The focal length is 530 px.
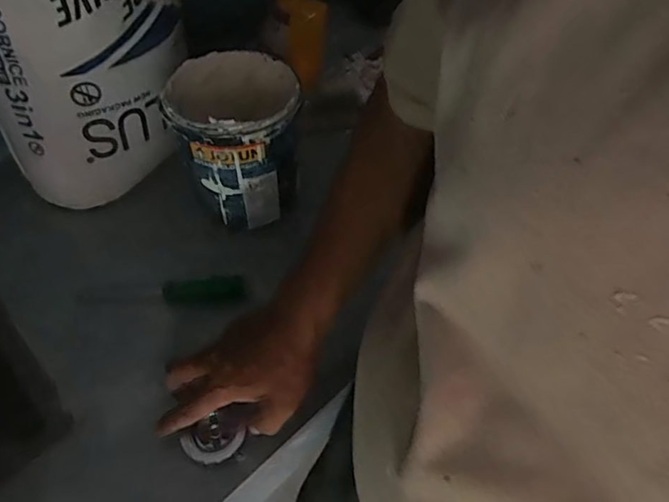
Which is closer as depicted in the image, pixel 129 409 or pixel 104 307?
pixel 129 409

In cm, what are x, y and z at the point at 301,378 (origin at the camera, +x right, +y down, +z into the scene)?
(-2.8, 10.8, 45.6)

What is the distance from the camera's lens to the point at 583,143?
15.9cm

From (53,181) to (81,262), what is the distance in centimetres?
11.2

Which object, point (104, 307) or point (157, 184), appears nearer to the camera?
point (104, 307)

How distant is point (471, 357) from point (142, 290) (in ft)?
1.53

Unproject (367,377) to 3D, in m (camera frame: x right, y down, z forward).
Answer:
(0.019, 0.072, 0.305)

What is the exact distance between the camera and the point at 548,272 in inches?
7.06

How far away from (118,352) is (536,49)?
20.75 inches

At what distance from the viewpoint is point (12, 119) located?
23.74 inches

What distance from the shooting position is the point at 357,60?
0.93 meters

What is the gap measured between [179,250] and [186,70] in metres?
0.21

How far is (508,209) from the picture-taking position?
185mm

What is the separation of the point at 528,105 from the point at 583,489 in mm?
146

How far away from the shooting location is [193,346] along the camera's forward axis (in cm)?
56.6

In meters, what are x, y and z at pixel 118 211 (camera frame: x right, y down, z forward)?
(-0.287, -0.052, 0.700)

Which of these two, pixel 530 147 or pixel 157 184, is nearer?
pixel 530 147

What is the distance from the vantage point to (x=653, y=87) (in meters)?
0.14

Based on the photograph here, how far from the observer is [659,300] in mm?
154

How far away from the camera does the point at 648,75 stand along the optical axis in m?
0.14

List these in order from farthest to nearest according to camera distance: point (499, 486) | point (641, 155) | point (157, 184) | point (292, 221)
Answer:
point (157, 184) → point (292, 221) → point (499, 486) → point (641, 155)

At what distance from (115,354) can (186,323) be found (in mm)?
78

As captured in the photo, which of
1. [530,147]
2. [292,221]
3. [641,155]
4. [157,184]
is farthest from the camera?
[157,184]
